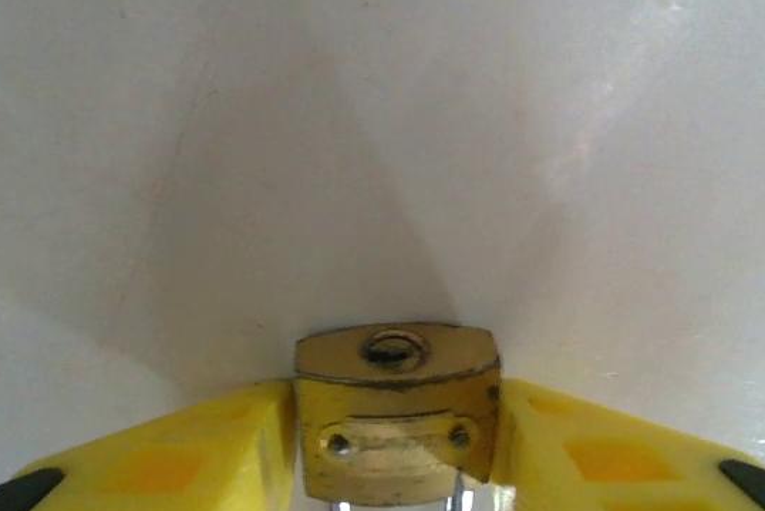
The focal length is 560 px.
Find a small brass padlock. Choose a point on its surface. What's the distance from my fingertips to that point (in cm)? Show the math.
Where the fingertips would meet: pixel (389, 408), depth ≈ 9.4 cm
Small brass padlock: pixel (397, 399), depth ≈ 7.6 cm
Forward = object depth - fingertip depth = 7.6 - 9.4 = -1.8 cm
Right of the fingertips ≈ 0.1 cm
Down from the fingertips ≈ -0.8 cm
Total distance = √(forward² + right² + down²) = √((-1.8)² + 0.1² + (-0.8)²) = 2.0 cm
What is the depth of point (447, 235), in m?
0.080
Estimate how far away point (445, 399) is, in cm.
7.6
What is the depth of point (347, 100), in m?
0.070
